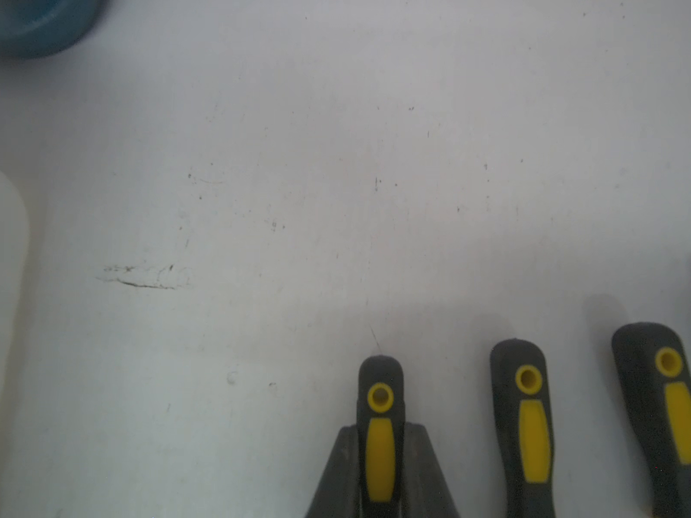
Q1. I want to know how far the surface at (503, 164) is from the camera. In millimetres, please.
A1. 124

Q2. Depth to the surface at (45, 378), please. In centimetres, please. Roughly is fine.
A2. 11

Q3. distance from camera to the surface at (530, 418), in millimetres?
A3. 86

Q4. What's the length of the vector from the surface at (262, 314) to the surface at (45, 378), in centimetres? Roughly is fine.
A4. 8

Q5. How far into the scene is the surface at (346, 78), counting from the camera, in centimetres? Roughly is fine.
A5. 14

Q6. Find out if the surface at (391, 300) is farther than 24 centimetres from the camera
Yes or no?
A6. no

